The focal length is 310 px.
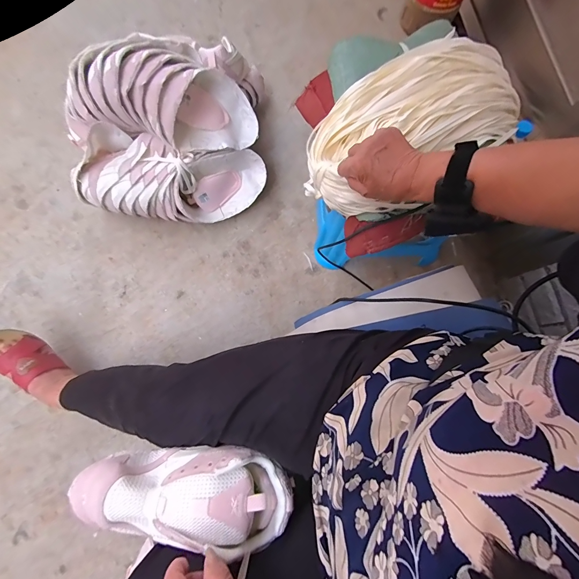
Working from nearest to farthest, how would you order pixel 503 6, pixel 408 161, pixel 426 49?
pixel 408 161
pixel 426 49
pixel 503 6

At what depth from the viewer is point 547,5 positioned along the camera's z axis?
80.0 cm

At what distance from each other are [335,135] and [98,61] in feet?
1.625

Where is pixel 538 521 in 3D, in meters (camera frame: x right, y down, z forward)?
(0.120, 0.112, 0.150)

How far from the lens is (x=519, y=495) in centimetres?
16.2

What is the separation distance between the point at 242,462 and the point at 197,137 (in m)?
0.631

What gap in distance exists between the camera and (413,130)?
457mm

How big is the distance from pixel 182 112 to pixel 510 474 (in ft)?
2.481

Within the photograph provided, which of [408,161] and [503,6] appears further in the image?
[503,6]

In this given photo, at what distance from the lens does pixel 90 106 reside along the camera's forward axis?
0.641 metres

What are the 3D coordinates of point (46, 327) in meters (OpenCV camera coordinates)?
(-0.584, 0.092, 0.752)

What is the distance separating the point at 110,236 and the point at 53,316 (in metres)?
0.233

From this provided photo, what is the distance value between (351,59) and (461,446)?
0.619 meters

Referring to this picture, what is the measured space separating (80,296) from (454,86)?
0.878m

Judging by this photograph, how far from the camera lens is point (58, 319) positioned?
75.5 centimetres

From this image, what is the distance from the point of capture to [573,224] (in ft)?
0.912

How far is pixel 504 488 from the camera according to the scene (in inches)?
6.59

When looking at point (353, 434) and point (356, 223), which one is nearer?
point (353, 434)

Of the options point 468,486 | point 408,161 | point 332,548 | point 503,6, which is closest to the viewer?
point 468,486

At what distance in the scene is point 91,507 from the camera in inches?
13.54

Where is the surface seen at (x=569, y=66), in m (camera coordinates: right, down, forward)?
(0.672, -0.535, 0.752)

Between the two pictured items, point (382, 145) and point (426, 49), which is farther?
point (426, 49)

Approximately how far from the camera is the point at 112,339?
2.417ft
